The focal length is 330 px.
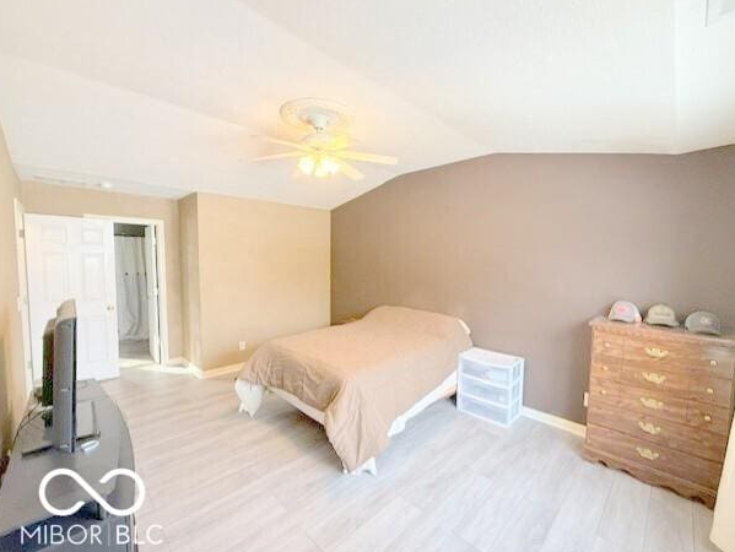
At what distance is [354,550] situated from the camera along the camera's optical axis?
66.2 inches

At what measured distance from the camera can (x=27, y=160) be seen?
9.30ft

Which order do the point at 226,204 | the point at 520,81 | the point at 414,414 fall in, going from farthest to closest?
the point at 226,204 → the point at 414,414 → the point at 520,81

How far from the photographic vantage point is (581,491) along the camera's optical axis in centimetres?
209

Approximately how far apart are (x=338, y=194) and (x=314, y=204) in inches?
17.3

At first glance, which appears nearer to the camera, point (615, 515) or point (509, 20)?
point (509, 20)

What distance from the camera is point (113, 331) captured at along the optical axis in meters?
4.05

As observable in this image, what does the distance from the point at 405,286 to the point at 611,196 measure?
7.19ft

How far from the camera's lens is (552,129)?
7.35ft

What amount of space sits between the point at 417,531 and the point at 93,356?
13.3 ft

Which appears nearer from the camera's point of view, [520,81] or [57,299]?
[520,81]

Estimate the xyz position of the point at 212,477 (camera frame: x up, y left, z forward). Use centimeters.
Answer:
(-135, 103, 223)

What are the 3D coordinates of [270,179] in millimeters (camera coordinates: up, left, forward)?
(1081, 1083, 3824)

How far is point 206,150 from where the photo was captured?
3018 mm

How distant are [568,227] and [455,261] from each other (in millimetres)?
1108

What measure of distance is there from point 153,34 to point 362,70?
951 mm

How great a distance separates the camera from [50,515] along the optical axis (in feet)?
3.43

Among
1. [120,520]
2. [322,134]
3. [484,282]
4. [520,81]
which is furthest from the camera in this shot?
[484,282]

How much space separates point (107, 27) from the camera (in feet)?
4.98

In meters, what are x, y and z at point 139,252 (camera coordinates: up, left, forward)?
(0.41, 3.99, 5.99)

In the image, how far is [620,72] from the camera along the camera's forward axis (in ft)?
4.72

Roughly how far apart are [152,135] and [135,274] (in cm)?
423

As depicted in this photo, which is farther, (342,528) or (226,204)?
(226,204)
